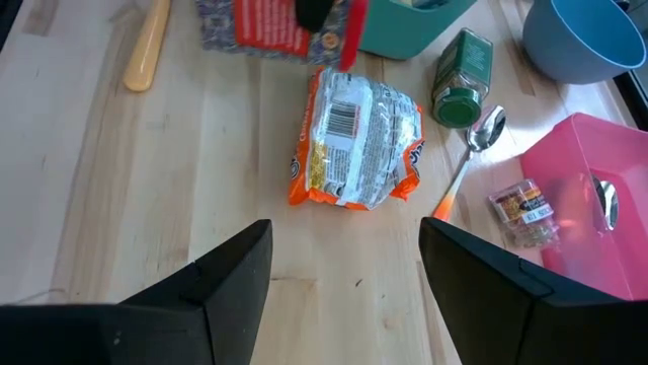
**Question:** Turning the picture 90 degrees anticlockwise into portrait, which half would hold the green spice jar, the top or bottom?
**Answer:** top

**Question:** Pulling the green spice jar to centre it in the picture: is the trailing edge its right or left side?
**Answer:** right

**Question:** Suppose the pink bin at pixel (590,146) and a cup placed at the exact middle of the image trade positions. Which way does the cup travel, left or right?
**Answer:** right

